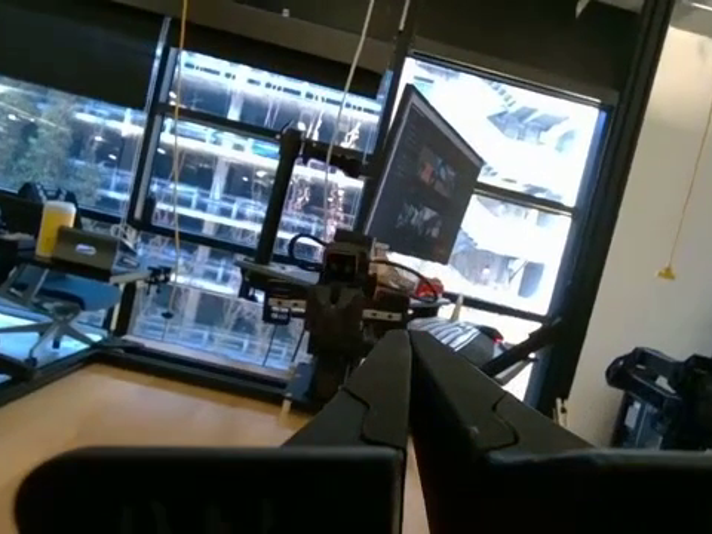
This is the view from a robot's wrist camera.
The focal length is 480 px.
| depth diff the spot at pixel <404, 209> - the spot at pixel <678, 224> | -1.6 metres |
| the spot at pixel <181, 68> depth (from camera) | 3.1 metres |
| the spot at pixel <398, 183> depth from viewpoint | 1.1 metres |
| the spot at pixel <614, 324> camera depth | 2.8 metres |
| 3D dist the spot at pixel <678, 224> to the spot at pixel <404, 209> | 2.3 metres |
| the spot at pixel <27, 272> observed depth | 2.9 metres |
